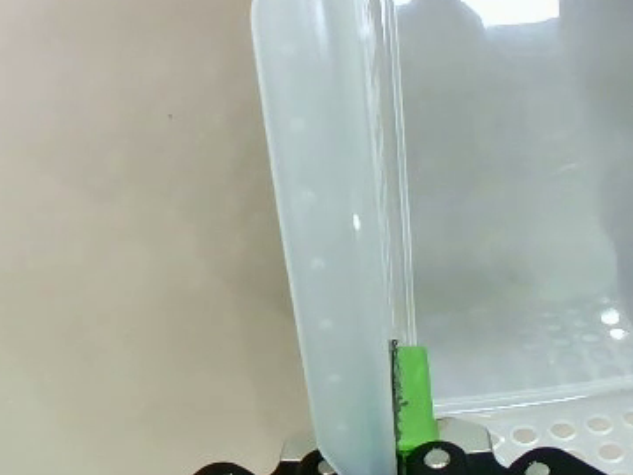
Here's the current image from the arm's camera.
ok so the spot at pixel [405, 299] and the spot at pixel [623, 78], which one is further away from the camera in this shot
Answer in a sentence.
Of the two, the spot at pixel [405, 299] and the spot at pixel [623, 78], the farther is the spot at pixel [405, 299].

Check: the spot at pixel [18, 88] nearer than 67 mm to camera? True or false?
false

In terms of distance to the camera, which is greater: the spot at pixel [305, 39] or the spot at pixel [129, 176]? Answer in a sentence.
Of the spot at pixel [305, 39] and the spot at pixel [129, 176], the one farther from the camera is the spot at pixel [129, 176].

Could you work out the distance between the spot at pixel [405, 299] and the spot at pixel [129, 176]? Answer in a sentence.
Measured point to point, the spot at pixel [405, 299] and the spot at pixel [129, 176] are 86 mm apart.

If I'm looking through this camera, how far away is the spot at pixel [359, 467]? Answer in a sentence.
The spot at pixel [359, 467] lies at roughly 96 mm from the camera.

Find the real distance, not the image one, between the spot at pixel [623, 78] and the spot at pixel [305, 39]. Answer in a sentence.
The spot at pixel [623, 78] and the spot at pixel [305, 39] sit about 127 mm from each other.

